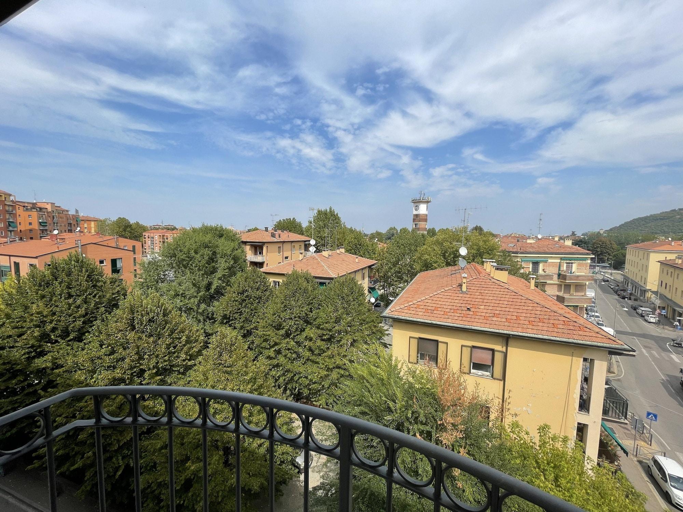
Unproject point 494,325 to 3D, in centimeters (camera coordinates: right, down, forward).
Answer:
(542, 246, 1162)

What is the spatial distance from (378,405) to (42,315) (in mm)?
13263

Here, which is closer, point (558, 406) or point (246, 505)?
point (246, 505)

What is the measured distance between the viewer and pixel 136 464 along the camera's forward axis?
7.34 feet

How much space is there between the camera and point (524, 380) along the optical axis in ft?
37.1

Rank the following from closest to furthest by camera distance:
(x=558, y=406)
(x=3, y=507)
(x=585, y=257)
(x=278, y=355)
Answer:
(x=3, y=507) → (x=558, y=406) → (x=278, y=355) → (x=585, y=257)

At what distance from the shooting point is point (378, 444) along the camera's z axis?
24.5 feet

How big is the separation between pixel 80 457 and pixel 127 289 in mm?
8797

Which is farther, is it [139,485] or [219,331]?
[219,331]

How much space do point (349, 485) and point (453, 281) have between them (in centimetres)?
1499

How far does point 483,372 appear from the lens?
1199 cm

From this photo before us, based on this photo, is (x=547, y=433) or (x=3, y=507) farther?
(x=547, y=433)

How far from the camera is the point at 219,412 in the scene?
931 centimetres

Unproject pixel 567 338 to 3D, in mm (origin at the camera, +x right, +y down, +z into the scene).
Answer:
(7282, 2654, 10578)

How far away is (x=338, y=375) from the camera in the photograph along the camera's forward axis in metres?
14.6

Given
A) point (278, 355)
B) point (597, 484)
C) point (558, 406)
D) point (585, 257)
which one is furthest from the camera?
point (585, 257)

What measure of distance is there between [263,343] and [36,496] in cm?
878

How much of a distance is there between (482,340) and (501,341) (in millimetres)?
621

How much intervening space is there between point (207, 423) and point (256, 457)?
894 centimetres

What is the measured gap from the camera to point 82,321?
13516mm

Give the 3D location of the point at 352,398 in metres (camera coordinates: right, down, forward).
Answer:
(0.34, 4.22, 9.70)

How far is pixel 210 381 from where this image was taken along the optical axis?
1031cm

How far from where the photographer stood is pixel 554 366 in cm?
1092
